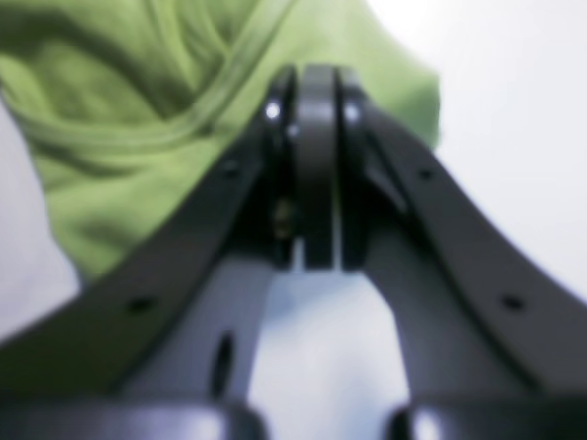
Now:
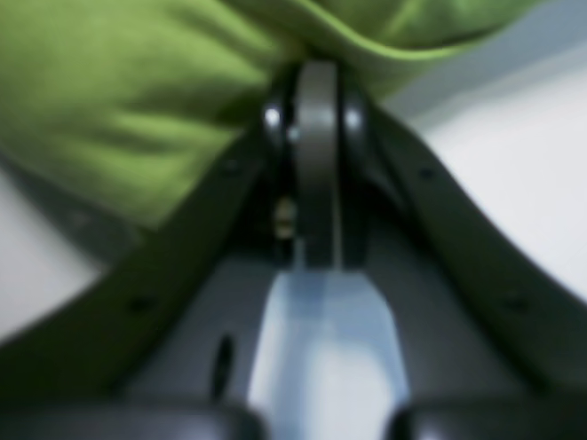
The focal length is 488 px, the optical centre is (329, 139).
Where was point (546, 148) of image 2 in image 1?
[491, 151]
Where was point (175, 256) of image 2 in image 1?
on the gripper
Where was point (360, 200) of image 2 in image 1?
on the gripper
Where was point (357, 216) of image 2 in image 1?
on the gripper
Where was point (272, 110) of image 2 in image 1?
on the gripper
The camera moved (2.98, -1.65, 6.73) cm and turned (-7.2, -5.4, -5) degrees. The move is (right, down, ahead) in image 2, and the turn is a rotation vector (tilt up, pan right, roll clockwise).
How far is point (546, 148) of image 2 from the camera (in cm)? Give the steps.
Same point in image 1: (491, 151)
Lens distortion: small
Corrected for the turn = (491, 151) rotated by (7.2, 5.4, 5) degrees = (545, 106)
Parallax in y = 106 - 148 = -42 px
Pixels from centre = 106 - 139 = -33 px
Depth = (focal length × move down - pixels from centre × move ahead) / parallax = (488 × (-1.65) - (-33) × 6.73) / (-42) = (-805.2 - (-222.09)) / (-42) = -583.11 / (-42) = 13.9 cm
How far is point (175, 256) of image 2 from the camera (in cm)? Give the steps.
Same point in image 1: it moves with the camera, so can't triangulate
Depth by eye ≈ 6.6 cm
